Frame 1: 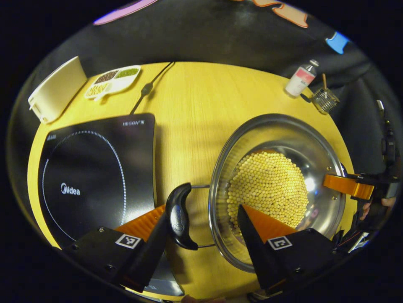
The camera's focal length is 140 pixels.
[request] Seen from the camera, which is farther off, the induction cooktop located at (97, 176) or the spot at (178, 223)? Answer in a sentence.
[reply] When the induction cooktop located at (97, 176) and the spot at (178, 223) are compared by camera distance, the farther is the induction cooktop located at (97, 176).
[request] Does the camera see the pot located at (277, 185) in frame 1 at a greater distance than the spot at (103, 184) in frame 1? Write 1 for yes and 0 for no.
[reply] 1
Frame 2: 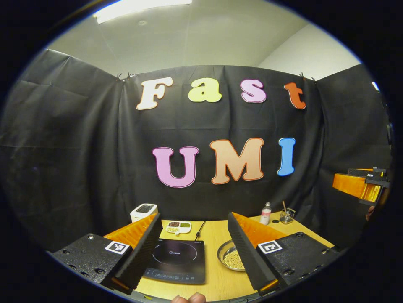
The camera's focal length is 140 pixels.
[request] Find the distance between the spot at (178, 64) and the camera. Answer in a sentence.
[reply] The spot at (178, 64) appears at a camera distance of 109.1 cm.
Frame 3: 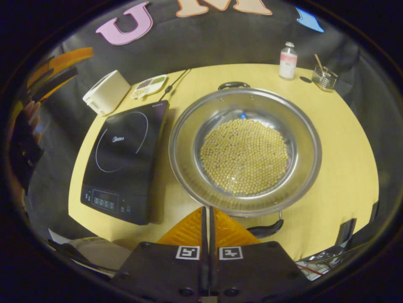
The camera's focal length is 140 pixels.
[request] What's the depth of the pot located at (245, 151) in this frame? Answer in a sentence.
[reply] The image puts the pot located at (245, 151) at a depth of 28.5 cm.
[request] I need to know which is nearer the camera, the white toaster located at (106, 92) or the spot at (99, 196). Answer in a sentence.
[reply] Of the white toaster located at (106, 92) and the spot at (99, 196), the lower depth value goes to the spot at (99, 196).
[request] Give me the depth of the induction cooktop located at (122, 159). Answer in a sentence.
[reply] Measured from the camera, the induction cooktop located at (122, 159) is 27.5 cm away.
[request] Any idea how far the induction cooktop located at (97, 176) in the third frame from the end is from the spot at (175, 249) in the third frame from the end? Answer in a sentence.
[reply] The straight-line distance between the induction cooktop located at (97, 176) in the third frame from the end and the spot at (175, 249) in the third frame from the end is 15.5 cm.
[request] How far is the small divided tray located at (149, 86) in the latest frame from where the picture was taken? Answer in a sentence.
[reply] Relative to the camera, the small divided tray located at (149, 86) in the latest frame sits at a depth of 51.1 cm.
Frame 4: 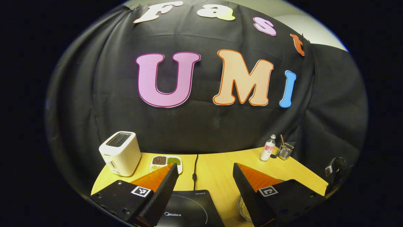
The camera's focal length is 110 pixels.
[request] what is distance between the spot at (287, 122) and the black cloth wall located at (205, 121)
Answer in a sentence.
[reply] The vector from the spot at (287, 122) to the black cloth wall located at (205, 121) has a length of 68.1 cm.
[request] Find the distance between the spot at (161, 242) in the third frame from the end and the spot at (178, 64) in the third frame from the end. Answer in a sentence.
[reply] The spot at (178, 64) in the third frame from the end lies at a distance from the spot at (161, 242) in the third frame from the end of about 164.4 cm.
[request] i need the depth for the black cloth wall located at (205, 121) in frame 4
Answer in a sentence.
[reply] The depth of the black cloth wall located at (205, 121) in frame 4 is 55.5 cm.
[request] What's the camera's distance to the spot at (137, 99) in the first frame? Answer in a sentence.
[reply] From the lens, the spot at (137, 99) in the first frame is about 25.9 cm away.
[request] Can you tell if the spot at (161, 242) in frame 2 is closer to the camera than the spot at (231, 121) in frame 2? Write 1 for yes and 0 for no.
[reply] 1
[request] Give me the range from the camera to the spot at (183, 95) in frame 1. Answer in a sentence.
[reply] From where the picture was taken, the spot at (183, 95) in frame 1 is about 27.9 cm away.
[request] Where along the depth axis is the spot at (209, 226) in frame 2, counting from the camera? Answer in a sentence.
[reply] The spot at (209, 226) in frame 2 has a depth from the camera of 77.7 cm.
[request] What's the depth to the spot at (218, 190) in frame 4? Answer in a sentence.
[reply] The depth at the spot at (218, 190) in frame 4 is 33.3 cm.
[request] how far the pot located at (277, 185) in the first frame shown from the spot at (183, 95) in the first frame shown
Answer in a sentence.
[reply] The spot at (183, 95) in the first frame shown lies at a distance from the pot located at (277, 185) in the first frame shown of about 27.9 cm.
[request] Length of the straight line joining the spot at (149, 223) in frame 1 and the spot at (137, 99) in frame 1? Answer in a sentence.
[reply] As the crow flies, the spot at (149, 223) in frame 1 to the spot at (137, 99) in frame 1 is 28.1 cm.
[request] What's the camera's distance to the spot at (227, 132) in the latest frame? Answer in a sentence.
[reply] The spot at (227, 132) in the latest frame sits 59.7 cm from the camera.
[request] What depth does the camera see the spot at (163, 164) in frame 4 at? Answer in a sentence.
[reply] Looking through the camera, the spot at (163, 164) in frame 4 is about 45.0 cm away.
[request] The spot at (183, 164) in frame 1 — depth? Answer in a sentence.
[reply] Seen from the camera, the spot at (183, 164) in frame 1 lies at a depth of 21.0 cm.
